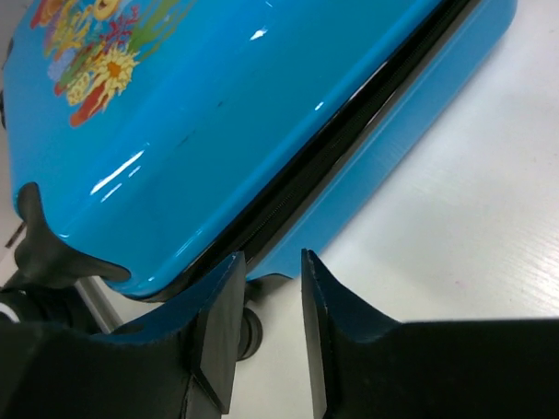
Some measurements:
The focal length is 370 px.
The depth of the surface at (264, 247) is 26.7 centimeters.
From the lens, the surface at (410, 150) is about 35.5 centimeters away.
Looking at the surface at (336, 273) and the surface at (284, 93), the one further back is the surface at (336, 273).
The 3D distance between the surface at (264, 247) and the surface at (336, 273) comes to 10.9 centimeters.
Compared with the surface at (133, 52), the surface at (127, 317) is farther from the lens by 22.7 centimeters.
The distance from the camera to the surface at (375, 43) comes out to 23.4 centimeters.
